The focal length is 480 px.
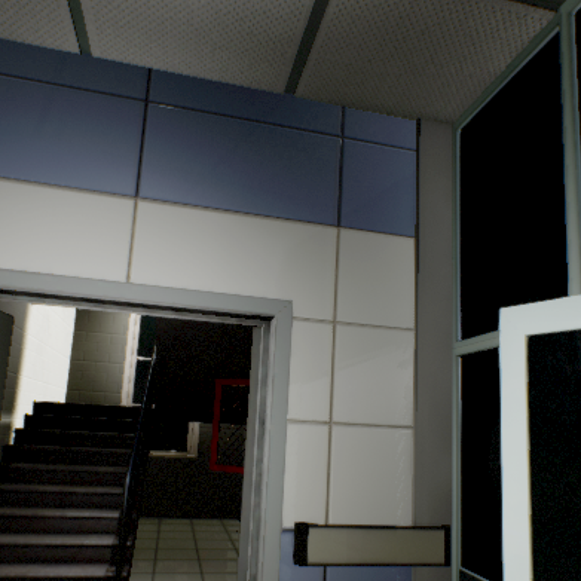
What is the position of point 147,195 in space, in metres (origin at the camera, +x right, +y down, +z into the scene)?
(-0.68, -0.44, 2.32)

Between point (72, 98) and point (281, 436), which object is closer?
point (281, 436)

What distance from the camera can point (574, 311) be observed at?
1.36m

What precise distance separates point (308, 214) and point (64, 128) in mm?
1220

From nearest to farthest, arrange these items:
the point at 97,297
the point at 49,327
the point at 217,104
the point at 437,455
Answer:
the point at 97,297, the point at 437,455, the point at 217,104, the point at 49,327

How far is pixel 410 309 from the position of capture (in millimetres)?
2500

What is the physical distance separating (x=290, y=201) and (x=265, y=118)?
0.46 metres

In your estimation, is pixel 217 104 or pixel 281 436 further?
pixel 217 104

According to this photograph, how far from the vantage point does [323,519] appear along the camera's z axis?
6.89ft

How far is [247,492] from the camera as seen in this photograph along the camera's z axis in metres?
2.27

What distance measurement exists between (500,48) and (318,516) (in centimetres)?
226

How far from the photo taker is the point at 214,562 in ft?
16.7

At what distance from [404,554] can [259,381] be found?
3.52 feet

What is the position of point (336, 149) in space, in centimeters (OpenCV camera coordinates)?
(24, -72, 264)

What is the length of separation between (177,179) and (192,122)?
0.31 m

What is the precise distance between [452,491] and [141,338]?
22.8ft

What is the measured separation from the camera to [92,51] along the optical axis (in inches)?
94.9

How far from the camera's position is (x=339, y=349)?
92.4 inches

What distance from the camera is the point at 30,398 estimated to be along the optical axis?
18.7ft

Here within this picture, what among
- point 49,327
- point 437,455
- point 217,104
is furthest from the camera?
point 49,327

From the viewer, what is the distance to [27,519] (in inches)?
155

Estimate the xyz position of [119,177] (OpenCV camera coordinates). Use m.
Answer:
(-0.81, -0.52, 2.31)

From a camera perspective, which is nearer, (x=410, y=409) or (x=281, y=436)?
(x=281, y=436)
